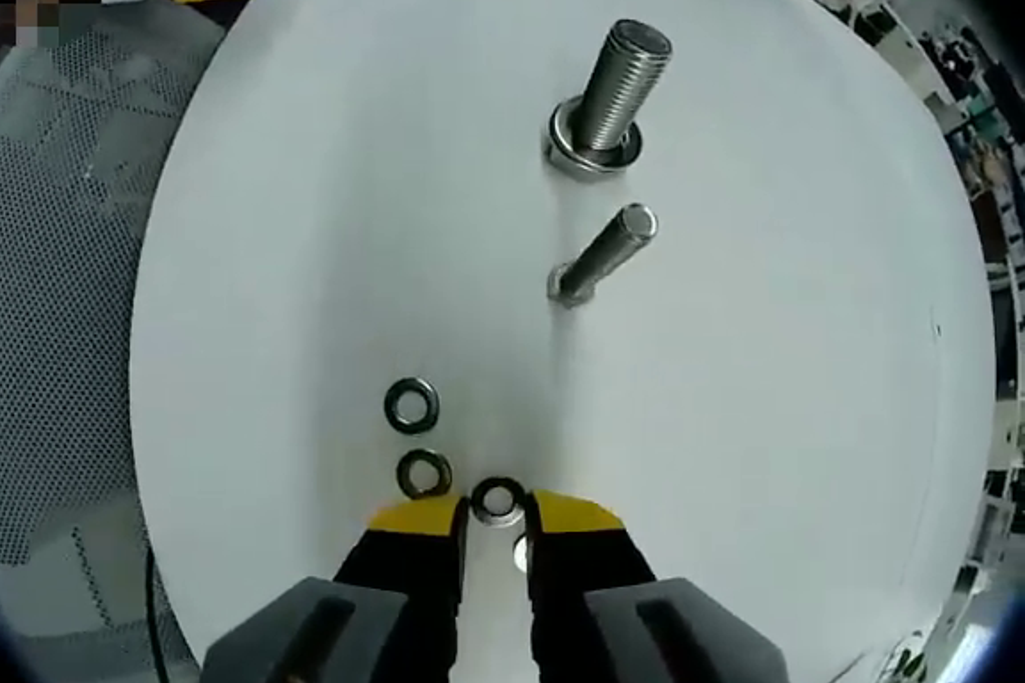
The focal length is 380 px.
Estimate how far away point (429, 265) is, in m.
0.132
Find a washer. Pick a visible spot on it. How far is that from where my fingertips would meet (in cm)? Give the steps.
Where the fingertips would meet: pixel (507, 483), depth ~ 12.8 cm
Washer: pixel (410, 385), depth ~ 12.6 cm
Forward = object depth - fingertip depth = 12.6 - 12.8 = -0.2 cm
Right of the fingertips ~ -3.4 cm
Down from the fingertips ~ -3.7 cm
Total distance = sqrt(forward**2 + right**2 + down**2) = sqrt((-0.2)**2 + (-3.4)**2 + (-3.7)**2) = 5.0 cm
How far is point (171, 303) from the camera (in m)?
0.130
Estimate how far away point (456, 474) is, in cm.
12.3
